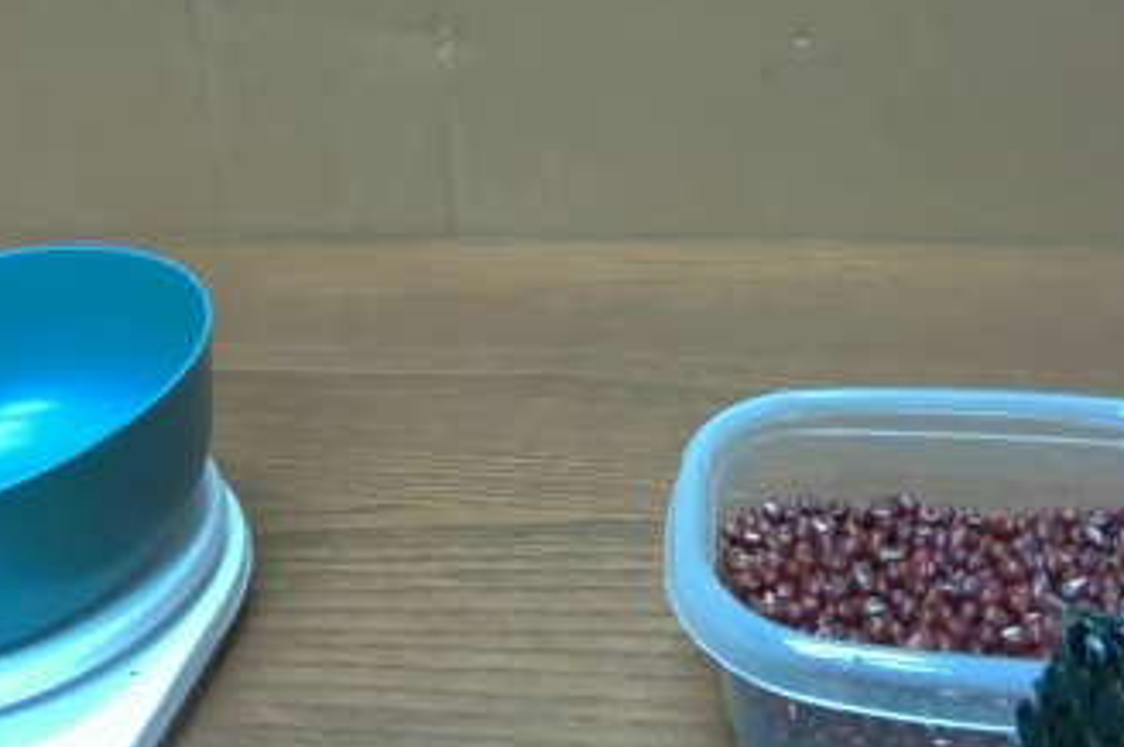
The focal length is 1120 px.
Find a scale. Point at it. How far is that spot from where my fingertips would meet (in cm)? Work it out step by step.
Where the fingertips would meet: pixel (502, 677), depth ≈ 9.5 cm
Scale: pixel (77, 700), depth ≈ 31.3 cm
Ahead = object depth − fingertip depth = 31.3 − 9.5 = 21.8 cm
Right of the fingertips ≈ -12.1 cm
Down from the fingertips ≈ 8.7 cm
Distance = √(ahead² + right² + down²) = √(21.8² + (-12.1)² + 8.7²) = 26.4 cm
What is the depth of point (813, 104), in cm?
58.0
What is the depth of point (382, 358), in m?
0.529
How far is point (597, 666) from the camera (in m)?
0.341
